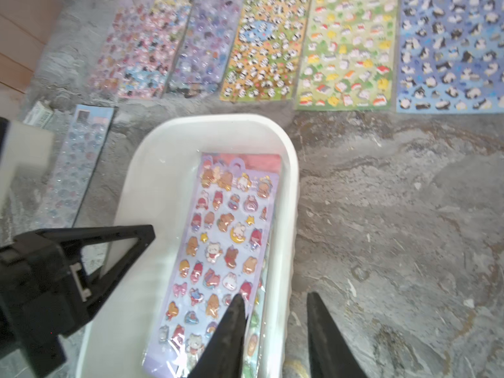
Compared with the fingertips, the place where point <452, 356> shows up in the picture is lower.
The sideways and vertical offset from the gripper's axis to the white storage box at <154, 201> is 128 millimetres left and 30 millimetres down.
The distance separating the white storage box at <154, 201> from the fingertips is 185 millimetres.
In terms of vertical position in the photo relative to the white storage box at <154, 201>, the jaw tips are further down.
